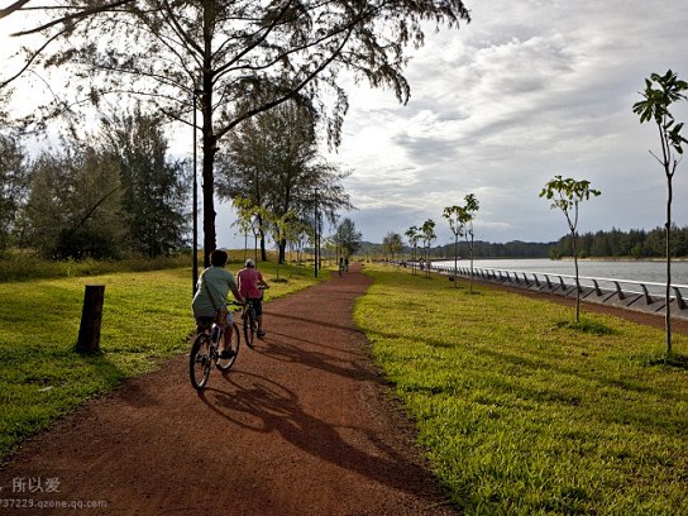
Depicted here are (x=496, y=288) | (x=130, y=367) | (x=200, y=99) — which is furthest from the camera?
(x=496, y=288)

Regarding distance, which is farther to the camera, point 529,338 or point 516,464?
point 529,338

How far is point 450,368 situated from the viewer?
7.94 metres

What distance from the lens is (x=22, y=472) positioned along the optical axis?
12.9 feet

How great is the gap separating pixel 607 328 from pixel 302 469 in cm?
1202

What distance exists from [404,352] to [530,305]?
1332 cm

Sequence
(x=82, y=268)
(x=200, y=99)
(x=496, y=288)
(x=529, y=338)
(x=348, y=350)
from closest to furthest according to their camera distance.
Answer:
1. (x=348, y=350)
2. (x=529, y=338)
3. (x=200, y=99)
4. (x=82, y=268)
5. (x=496, y=288)

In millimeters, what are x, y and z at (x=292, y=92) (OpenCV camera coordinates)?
(-1564, -4989, 13800)

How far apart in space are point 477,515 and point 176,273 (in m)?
29.4

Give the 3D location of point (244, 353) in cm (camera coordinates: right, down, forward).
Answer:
(-196, 188, 895)

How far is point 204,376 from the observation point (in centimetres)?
643

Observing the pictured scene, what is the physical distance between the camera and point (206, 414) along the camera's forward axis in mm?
5489

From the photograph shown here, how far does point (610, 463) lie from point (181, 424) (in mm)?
4404

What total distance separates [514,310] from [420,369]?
11.5m

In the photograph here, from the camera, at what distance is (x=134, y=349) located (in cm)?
897

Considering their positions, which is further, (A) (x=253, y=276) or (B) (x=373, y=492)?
(A) (x=253, y=276)

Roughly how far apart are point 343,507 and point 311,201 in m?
45.7

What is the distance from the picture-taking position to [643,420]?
575cm

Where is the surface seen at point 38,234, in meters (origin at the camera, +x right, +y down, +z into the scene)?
(-20.21, -1.55, 29.50)

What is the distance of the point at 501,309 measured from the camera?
60.1ft

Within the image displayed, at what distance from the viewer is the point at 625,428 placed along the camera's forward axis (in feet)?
17.7

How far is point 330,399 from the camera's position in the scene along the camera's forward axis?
6228mm

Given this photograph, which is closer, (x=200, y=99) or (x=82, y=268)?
(x=200, y=99)
